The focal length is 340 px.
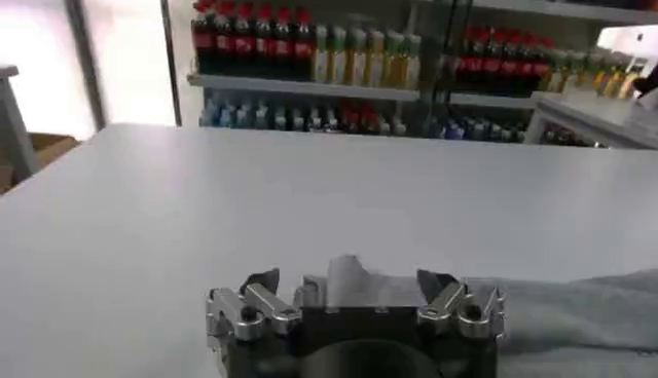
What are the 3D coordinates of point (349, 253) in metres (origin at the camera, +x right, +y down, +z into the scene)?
(0.018, 0.057, 0.323)

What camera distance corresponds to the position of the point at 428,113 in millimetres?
1310

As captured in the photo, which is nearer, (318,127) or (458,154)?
(458,154)

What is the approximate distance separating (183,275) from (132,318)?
4.9 centimetres

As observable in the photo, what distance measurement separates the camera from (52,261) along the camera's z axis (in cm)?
27.5

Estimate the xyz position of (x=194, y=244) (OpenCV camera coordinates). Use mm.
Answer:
(-125, 48, 312)

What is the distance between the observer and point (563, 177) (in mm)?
543

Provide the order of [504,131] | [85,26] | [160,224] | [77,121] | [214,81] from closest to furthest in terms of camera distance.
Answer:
[160,224] → [214,81] → [504,131] → [85,26] → [77,121]

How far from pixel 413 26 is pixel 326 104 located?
0.55m

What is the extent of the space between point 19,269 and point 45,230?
2.07 inches

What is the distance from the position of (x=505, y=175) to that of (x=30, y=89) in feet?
7.71

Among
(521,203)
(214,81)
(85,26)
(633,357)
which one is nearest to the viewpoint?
(633,357)

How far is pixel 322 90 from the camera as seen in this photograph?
1.29 meters

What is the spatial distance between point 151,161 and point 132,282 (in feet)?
0.76

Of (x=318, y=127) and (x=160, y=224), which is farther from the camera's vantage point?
(x=318, y=127)

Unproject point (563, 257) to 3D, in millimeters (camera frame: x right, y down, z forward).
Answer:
(245, 67, 352)

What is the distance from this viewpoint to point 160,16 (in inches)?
66.62

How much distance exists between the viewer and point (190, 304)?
0.827 ft

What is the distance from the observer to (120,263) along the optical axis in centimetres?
28.2

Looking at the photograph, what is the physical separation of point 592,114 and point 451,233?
0.95 m

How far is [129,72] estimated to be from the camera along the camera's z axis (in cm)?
180.4

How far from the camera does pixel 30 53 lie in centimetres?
173.8

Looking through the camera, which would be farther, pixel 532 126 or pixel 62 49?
pixel 62 49
